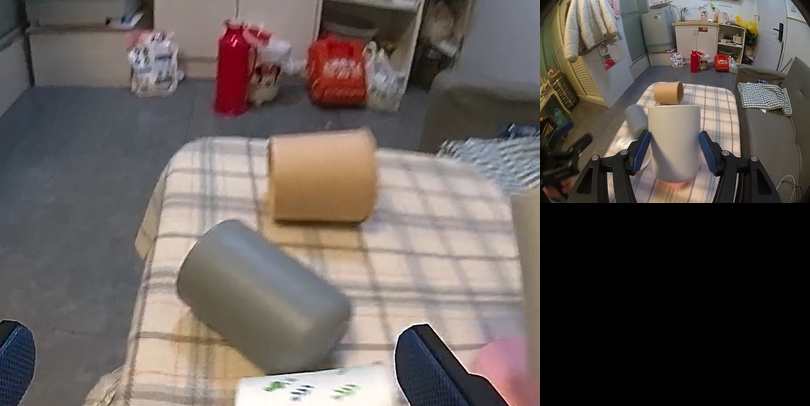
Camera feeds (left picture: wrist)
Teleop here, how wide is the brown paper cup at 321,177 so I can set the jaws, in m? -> approx. 0.093 m
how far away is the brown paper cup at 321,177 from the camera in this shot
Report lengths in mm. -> approx. 360 mm
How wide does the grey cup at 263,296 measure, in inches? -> approx. 2.7 in
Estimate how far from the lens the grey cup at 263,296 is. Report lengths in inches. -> approx. 10.1 in
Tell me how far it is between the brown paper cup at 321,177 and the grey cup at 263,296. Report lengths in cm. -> approx. 14.1 cm
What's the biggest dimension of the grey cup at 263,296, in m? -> approx. 0.112 m
